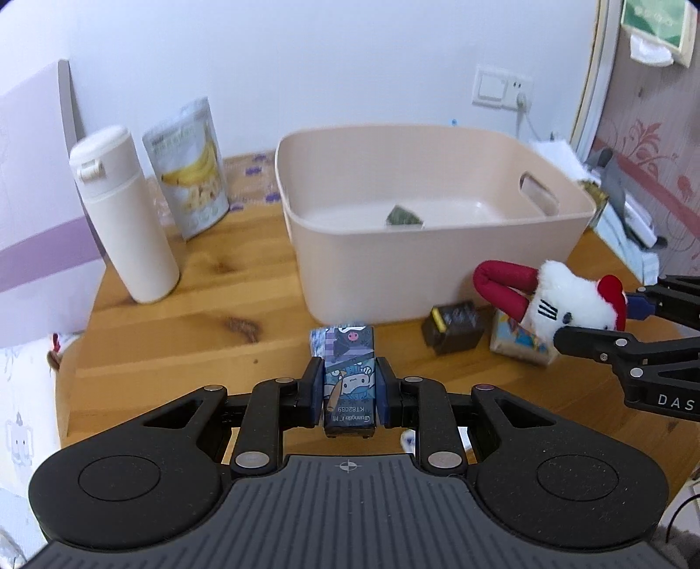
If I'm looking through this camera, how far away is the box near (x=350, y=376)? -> The depth is 13.3 cm.
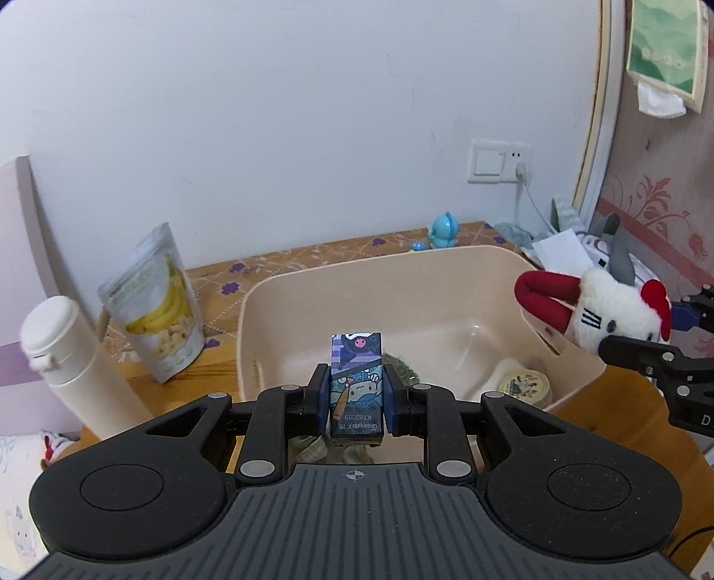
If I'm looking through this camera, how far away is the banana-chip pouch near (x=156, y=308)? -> The depth is 31.9 cm.
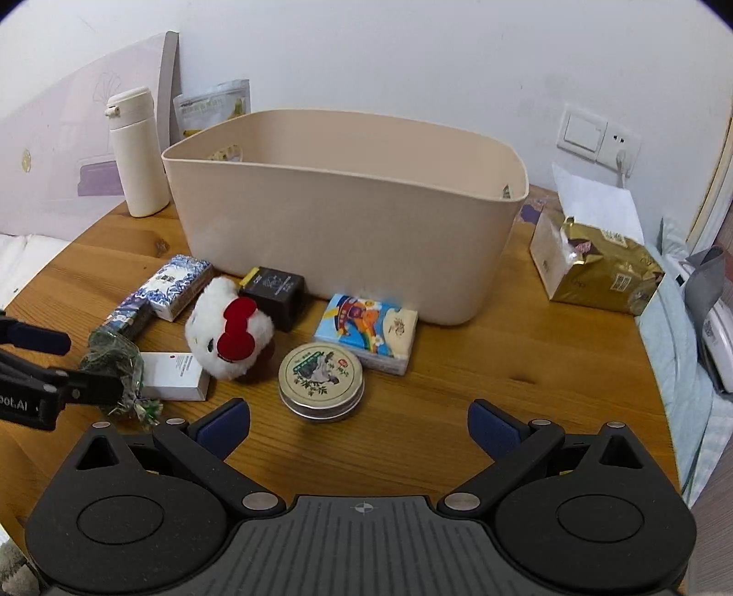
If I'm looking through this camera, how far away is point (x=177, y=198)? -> The depth is 24.1 cm.
